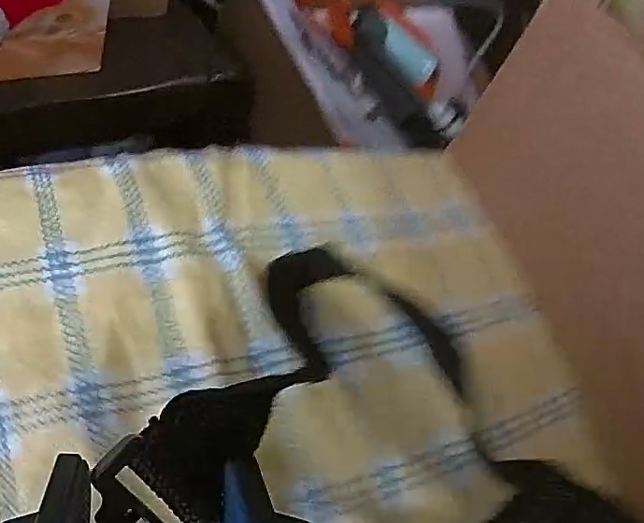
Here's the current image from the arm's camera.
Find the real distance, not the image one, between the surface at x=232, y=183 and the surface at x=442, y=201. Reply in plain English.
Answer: approx 103 mm
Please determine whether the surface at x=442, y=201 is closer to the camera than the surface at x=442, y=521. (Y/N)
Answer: N
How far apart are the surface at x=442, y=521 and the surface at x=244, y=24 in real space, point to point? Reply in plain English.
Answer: Around 536 mm, point to point.
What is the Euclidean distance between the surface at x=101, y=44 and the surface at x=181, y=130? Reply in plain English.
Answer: I get 132 mm.
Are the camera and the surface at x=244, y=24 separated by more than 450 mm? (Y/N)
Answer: Y
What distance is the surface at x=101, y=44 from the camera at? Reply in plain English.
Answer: The depth is 464 mm.
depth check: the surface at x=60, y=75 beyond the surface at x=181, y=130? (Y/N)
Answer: N
